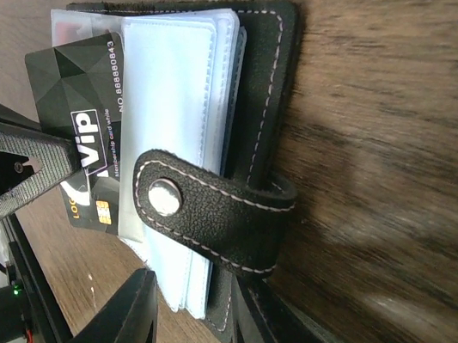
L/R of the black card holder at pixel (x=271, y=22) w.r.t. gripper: Right.
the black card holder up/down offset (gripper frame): Up: 3 inches.
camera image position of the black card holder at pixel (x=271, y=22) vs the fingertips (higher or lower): Higher.
